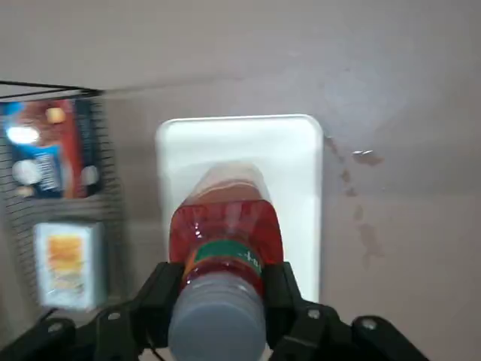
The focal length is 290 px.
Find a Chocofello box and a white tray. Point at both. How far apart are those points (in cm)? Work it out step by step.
Chocofello box: pixel (40, 129), depth ≈ 43.3 cm
White tray: pixel (282, 144), depth ≈ 46.2 cm
Offset across the image ≈ 36.8 cm
Depth offset = 46.2 − 43.3 = 2.9 cm
Straight-line distance = √(offset across the image² + depth offset²) = √(36.8² + 2.9²) = 36.9 cm
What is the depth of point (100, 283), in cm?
52.3
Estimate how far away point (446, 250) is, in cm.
47.4
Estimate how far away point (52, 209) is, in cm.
52.3
